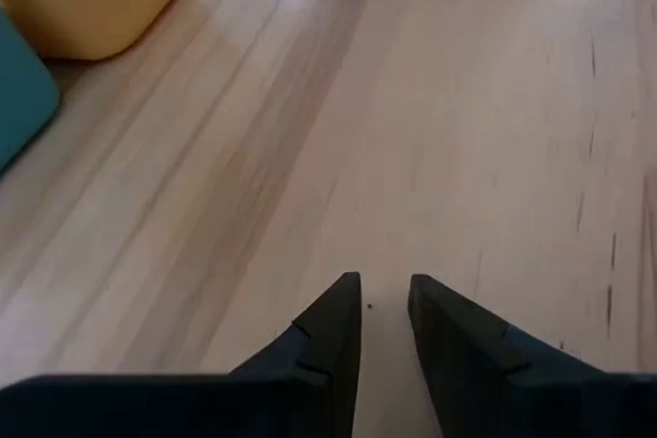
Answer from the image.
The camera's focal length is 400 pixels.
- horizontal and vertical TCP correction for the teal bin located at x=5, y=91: 0.158 m to the left, 0.050 m up
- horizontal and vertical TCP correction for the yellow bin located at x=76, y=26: 0.143 m to the left, 0.079 m up
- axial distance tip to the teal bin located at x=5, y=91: 0.081 m
